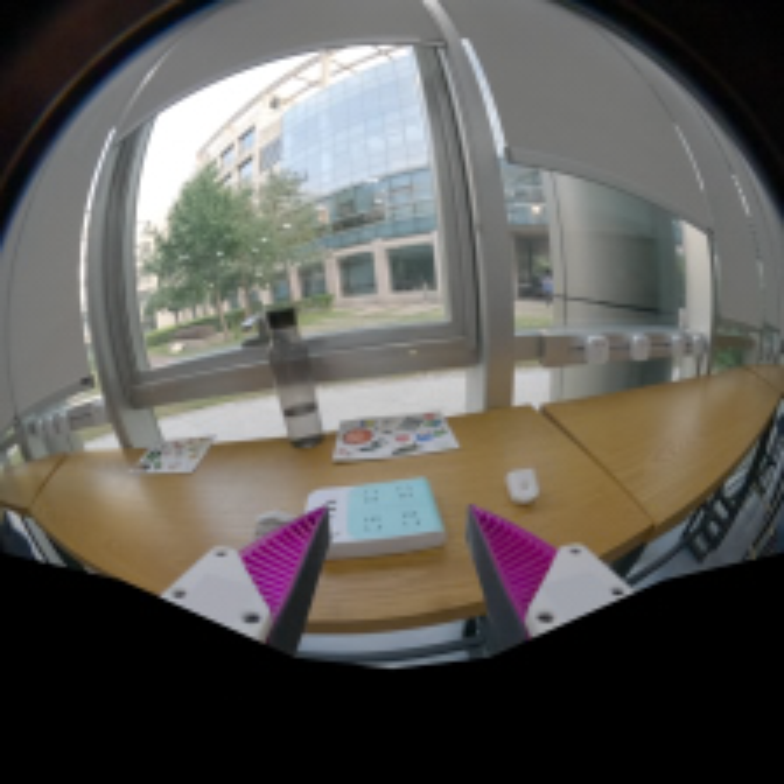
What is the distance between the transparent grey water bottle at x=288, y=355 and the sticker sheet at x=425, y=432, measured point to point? About 27.7 centimetres
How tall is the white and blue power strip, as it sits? About 3.2 centimetres
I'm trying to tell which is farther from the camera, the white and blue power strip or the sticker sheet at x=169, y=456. The sticker sheet
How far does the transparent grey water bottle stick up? About 23.8 centimetres
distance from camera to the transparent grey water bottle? About 48.6 centimetres
